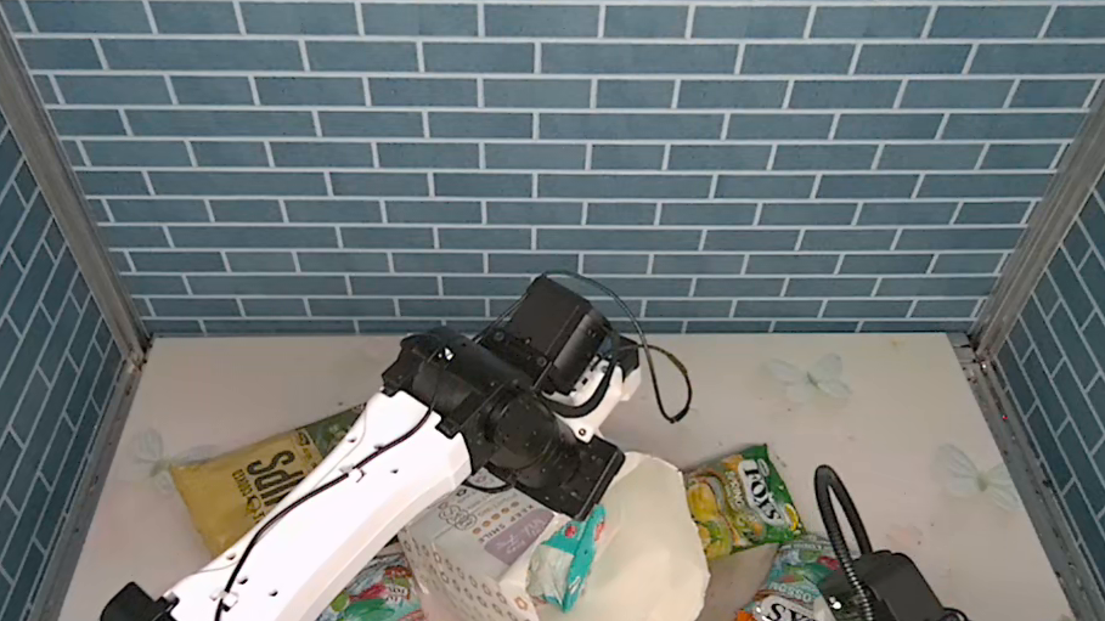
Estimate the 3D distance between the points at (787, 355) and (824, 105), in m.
0.347
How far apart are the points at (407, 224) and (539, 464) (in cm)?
58.0
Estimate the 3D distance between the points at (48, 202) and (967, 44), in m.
1.052
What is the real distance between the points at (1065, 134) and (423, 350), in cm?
88.6
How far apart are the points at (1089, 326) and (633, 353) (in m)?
0.677
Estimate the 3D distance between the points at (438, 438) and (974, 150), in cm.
85.5
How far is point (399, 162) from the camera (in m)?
1.057
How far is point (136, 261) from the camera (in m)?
1.179
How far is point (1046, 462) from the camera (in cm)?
116.0
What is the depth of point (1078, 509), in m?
1.079
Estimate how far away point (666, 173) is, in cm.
106.5
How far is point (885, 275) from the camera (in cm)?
119.9
